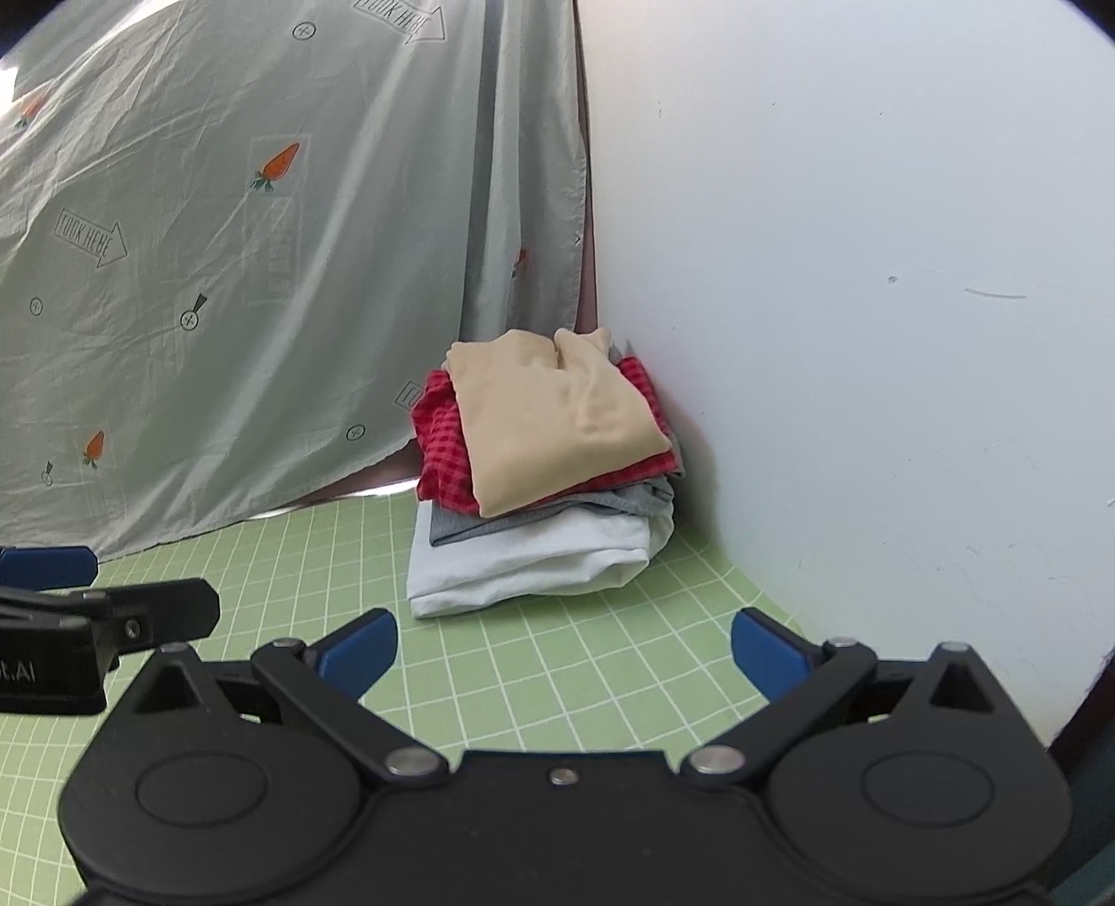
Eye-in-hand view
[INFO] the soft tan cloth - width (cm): 14.9
